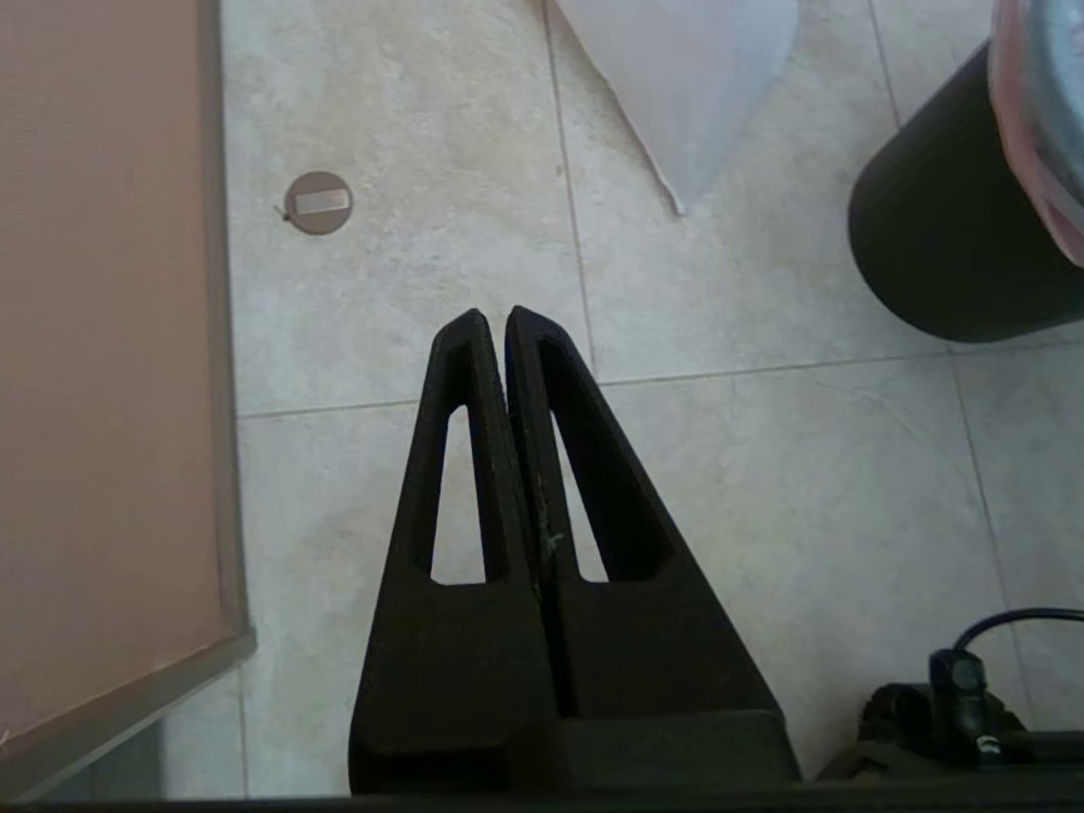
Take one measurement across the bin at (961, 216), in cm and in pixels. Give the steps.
True size ≈ 19.0 cm
Edges: (900, 129), (1041, 330)
Size in the image = √((1041 - 900)² + (330 - 129)²) = 246 px
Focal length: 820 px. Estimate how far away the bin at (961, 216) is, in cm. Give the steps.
Depth = focal length · true size / size in the image = 820 · 19.0 / 246 = 63.3 cm
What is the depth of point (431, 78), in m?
0.736
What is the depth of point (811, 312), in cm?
69.3
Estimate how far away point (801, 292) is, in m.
0.697
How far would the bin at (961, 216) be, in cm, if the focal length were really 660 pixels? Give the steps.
Depth = focal length · true size / size in the image = 660 · 19.0 / 246 = 51.0 cm
